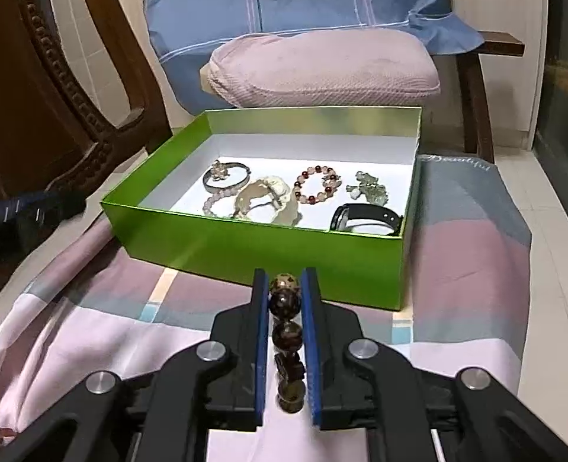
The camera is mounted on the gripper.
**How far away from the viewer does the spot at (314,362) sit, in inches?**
3.3

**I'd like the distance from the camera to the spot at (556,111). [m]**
0.902

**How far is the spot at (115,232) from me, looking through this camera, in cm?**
33.9

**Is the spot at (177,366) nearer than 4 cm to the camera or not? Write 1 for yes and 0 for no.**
0

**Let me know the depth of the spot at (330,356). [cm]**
8.2

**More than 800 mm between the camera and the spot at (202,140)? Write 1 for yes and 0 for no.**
0

